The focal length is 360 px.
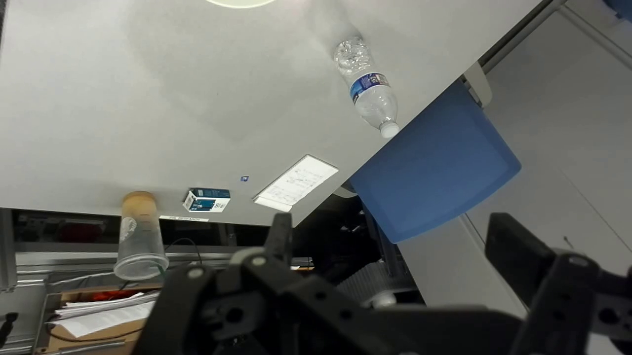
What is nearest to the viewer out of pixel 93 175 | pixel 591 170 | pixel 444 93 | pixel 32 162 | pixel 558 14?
pixel 32 162

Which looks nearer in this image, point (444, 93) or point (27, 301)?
point (27, 301)

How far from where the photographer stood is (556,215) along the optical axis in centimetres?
175.2

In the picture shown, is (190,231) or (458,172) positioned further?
(190,231)

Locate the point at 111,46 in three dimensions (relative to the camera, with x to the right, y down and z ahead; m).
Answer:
(-0.300, -0.192, 0.528)

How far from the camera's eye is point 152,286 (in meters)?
0.968

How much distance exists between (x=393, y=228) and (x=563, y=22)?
1561mm

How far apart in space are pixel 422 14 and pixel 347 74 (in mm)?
184

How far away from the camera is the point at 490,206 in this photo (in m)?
2.005

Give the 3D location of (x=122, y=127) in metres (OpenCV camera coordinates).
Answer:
(-0.350, -0.092, 0.651)

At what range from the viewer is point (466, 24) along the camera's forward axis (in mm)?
698

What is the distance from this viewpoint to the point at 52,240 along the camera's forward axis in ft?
5.585

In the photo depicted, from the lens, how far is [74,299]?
0.887 m

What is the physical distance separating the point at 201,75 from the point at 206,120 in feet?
0.344

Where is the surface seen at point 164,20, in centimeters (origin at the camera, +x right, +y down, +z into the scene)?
(-21.9, -22.7, 51.9)

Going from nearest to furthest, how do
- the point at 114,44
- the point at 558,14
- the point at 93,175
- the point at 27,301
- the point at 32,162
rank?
the point at 114,44
the point at 32,162
the point at 93,175
the point at 27,301
the point at 558,14

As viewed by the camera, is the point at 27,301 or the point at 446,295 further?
the point at 446,295

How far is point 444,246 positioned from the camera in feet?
6.924

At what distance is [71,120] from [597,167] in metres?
1.979

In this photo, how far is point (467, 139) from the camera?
1.039 m

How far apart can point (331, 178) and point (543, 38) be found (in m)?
1.647

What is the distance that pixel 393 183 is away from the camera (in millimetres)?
1133

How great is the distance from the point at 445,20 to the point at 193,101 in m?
0.486
